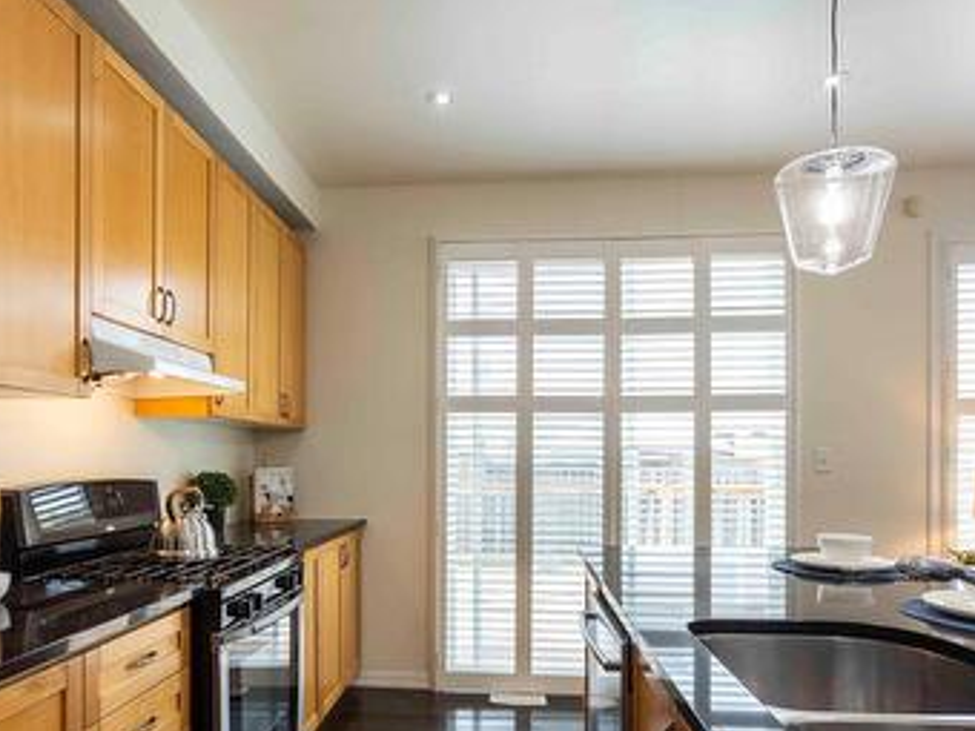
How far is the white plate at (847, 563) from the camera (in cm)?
203.5
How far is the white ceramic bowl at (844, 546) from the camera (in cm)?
211.9
